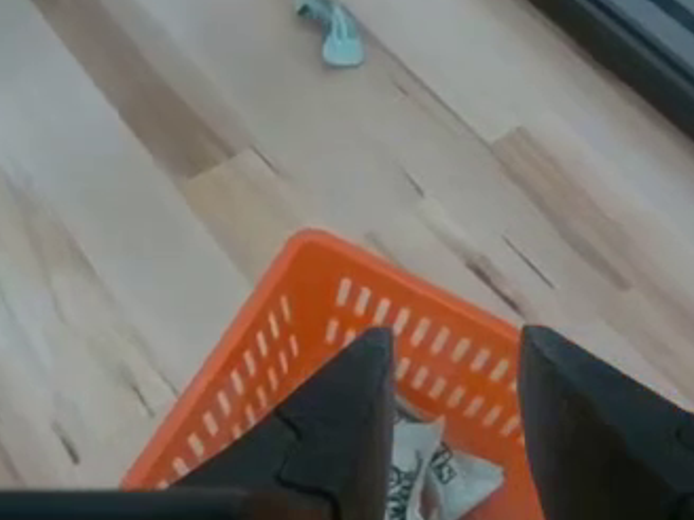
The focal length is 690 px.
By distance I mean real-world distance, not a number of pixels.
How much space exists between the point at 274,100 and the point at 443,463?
0.591ft

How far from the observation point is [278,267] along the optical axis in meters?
0.209

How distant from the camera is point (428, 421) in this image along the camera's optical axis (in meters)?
0.238

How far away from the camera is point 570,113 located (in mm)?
336

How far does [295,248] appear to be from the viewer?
0.698ft

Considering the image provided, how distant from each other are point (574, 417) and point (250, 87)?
0.269 m

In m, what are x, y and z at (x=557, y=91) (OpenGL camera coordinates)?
(0.108, 0.086, -0.343)

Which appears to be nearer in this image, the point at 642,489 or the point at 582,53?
the point at 642,489

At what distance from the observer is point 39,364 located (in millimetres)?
246

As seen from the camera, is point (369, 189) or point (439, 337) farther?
point (369, 189)

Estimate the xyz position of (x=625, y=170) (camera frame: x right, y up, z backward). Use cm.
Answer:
(13.4, 4.3, -32.1)

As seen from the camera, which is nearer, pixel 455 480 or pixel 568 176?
pixel 455 480

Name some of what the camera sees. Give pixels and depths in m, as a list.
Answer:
- black frame rail [665,104]: 0.340 m

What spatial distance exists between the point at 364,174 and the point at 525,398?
21.2 cm

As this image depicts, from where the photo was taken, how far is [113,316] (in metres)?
0.257

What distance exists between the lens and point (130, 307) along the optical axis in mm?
260

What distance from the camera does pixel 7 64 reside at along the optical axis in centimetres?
31.1

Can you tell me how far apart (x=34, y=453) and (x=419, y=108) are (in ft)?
0.701
